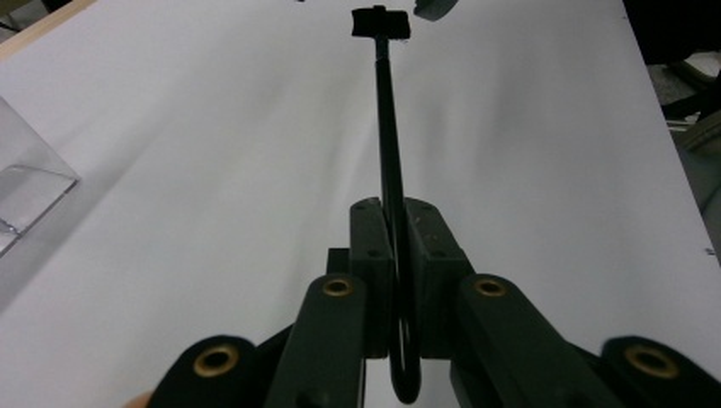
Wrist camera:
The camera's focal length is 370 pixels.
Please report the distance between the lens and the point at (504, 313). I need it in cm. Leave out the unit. 6.4
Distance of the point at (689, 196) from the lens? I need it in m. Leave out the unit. 0.173
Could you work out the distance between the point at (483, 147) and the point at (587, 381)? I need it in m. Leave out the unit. 0.168
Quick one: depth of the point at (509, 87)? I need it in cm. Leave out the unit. 23.6
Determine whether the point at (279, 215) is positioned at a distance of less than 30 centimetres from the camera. Yes
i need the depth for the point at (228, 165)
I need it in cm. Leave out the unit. 21.1
